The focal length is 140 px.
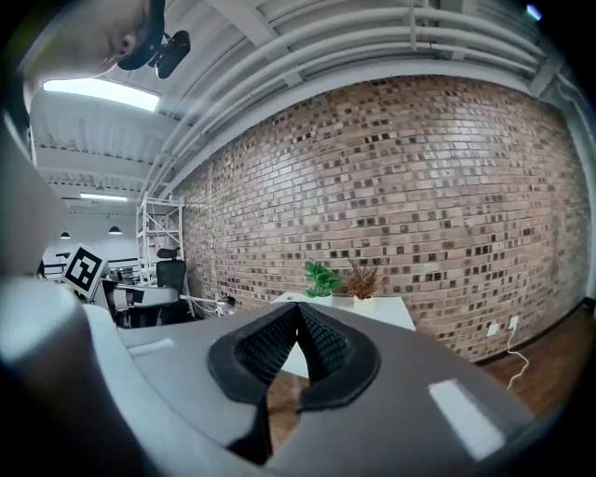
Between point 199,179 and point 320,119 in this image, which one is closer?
point 320,119

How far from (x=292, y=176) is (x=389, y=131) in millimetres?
746

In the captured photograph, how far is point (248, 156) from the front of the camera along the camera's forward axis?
1.212 m

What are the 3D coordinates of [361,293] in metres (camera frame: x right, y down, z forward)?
(0.308, 0.286, 0.642)

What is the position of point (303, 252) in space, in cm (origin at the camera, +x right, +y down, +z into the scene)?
(2.2, 12.1, 98.3)

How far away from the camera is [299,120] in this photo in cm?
97.6

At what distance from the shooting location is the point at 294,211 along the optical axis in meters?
1.005

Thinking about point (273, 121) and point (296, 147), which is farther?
point (273, 121)

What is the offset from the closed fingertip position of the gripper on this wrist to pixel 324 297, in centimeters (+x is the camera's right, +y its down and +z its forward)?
(13.5, 27.0, 58.6)

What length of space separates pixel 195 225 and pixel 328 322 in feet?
7.049

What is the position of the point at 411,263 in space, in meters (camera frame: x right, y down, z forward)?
(0.647, 0.160, 0.689)

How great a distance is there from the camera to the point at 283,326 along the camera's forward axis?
89 mm

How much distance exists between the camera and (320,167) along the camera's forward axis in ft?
2.996

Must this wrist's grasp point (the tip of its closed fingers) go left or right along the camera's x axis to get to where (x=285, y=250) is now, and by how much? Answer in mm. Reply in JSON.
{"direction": "left", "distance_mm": 102}

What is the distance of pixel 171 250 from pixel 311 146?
6.120ft

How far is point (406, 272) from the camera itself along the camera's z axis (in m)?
0.699

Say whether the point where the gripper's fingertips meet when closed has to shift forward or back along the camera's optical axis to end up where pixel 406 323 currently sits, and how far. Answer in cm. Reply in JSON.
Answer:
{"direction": "forward", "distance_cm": 36.1}

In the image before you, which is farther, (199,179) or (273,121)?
(199,179)

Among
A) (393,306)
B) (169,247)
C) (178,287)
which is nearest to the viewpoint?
(393,306)

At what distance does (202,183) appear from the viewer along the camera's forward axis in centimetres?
157.7

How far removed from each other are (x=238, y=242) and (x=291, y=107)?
4.390ft

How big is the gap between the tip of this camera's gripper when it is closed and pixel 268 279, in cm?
108.6

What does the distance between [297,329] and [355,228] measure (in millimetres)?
814

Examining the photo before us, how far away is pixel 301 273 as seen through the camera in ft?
3.252

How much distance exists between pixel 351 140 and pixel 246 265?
1.311 metres

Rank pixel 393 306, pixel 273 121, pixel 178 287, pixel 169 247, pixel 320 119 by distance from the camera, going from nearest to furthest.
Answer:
pixel 393 306 → pixel 320 119 → pixel 273 121 → pixel 178 287 → pixel 169 247

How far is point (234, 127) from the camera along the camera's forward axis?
1.314m
